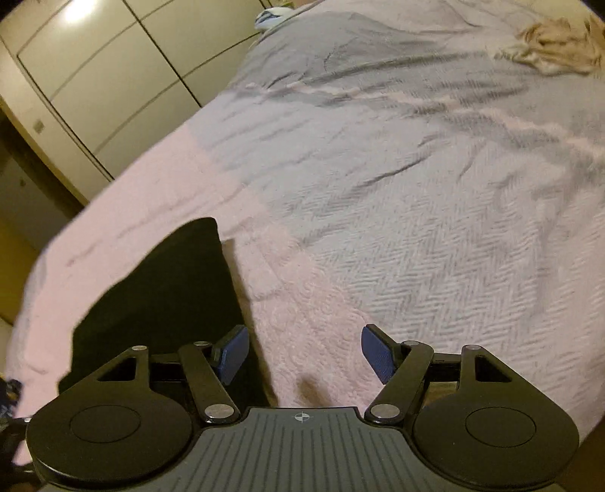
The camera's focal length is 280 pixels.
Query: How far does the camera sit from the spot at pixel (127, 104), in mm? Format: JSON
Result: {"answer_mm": 1457}
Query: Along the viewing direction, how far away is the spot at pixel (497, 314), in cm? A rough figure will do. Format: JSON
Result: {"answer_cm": 16}
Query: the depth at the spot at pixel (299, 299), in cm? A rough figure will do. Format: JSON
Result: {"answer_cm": 24}
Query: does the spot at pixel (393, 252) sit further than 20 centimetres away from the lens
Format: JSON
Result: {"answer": true}
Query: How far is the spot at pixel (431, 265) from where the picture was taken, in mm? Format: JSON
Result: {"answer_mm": 215}
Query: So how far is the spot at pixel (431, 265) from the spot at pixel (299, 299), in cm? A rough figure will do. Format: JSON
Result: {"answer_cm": 12}
